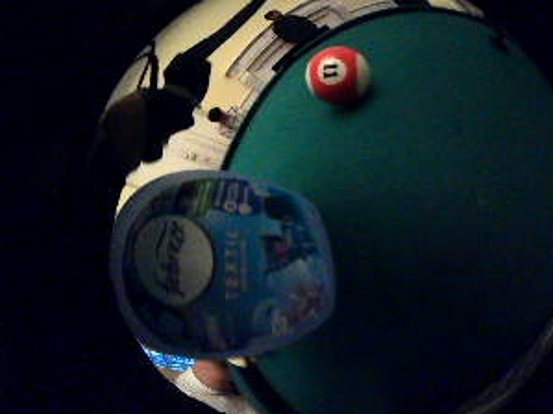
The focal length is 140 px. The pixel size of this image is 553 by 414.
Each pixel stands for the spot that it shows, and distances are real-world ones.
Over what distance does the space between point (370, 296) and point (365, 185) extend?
0.065 m

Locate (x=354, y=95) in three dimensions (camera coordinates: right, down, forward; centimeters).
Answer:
(6.1, -9.8, 8.6)

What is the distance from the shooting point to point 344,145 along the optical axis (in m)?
0.097

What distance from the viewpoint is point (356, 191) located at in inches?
3.12

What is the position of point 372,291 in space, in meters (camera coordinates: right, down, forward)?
(0.047, 0.044, 0.053)

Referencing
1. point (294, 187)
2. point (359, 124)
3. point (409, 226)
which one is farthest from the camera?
point (294, 187)

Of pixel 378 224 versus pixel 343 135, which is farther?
pixel 343 135

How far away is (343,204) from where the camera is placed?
86 mm

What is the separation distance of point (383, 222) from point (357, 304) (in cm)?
4.8

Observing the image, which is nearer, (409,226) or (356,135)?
(409,226)

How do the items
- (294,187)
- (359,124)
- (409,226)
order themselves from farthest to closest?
1. (294,187)
2. (359,124)
3. (409,226)

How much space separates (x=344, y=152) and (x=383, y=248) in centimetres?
7.6

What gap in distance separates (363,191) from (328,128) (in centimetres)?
8.5

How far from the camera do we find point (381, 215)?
0.061m

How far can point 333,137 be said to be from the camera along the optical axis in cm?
11.1

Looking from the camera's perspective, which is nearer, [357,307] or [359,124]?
[357,307]

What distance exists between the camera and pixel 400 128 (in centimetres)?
5.8

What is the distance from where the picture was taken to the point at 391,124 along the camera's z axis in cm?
6.4

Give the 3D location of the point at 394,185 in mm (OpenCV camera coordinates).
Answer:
(62, -12, 57)

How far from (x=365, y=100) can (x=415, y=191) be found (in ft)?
0.323

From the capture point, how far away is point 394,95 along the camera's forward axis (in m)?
0.062

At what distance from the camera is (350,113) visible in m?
0.100

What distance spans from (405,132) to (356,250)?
0.264 feet
